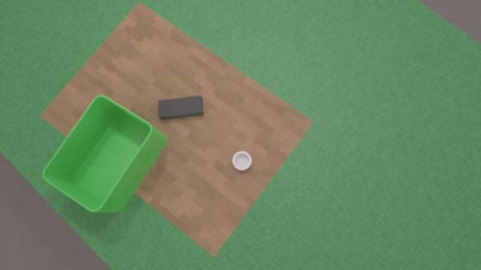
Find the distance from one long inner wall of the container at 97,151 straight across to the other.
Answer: 0.140 meters
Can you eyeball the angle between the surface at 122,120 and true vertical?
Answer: 90 degrees
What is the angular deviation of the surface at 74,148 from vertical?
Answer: 0 degrees
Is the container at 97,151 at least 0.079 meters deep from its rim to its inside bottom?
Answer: yep
